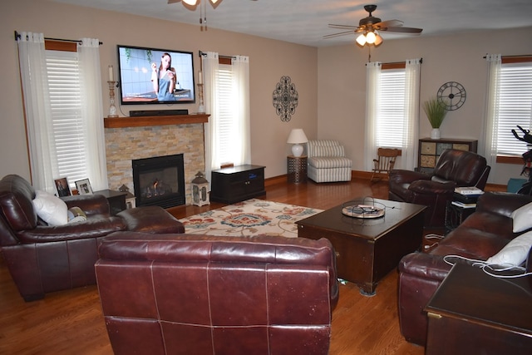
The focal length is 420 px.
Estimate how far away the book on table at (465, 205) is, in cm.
465.2
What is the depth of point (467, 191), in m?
4.83
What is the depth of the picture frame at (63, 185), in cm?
505.1
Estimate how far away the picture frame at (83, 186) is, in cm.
525.8
